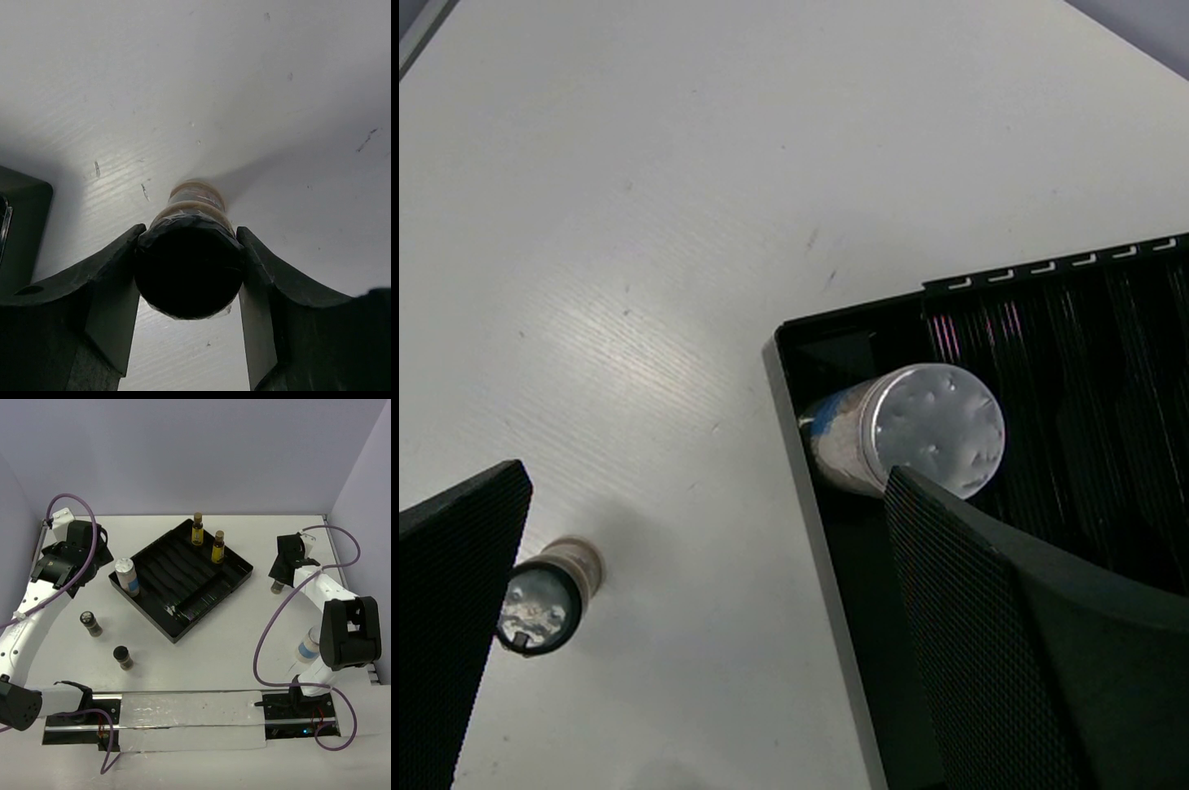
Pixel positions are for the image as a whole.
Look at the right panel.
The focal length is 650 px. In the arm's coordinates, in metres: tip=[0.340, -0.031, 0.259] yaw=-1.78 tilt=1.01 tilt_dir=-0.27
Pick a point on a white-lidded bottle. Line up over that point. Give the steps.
White-lidded bottle: pixel (913, 431)
Spot straight below the gripper: (681, 479)
Gap right in the picture ≈ 0.088 m
Gap up in the picture ≈ 0.020 m
Picture right, in the arm's axes = (cos(yaw), sin(yaw)) = (cos(-1.78), sin(-1.78)) = (-0.208, -0.978)
Picture up, in the arm's axes = (-sin(yaw), cos(yaw)) = (0.978, -0.208)
Move = gap right × picture right + gap up × picture up = 0.088 × (-0.208, -0.978) + 0.020 × (0.978, -0.208) = (0.001, -0.090) m
New position = tip + move = (0.340, -0.031) + (0.001, -0.090) = (0.341, -0.121) m
Distance to move = √(0.001² + (-0.090)²) = 0.090 m
Already lined up (within 0.02 m)? 0.090 ≥ 0.02, so no
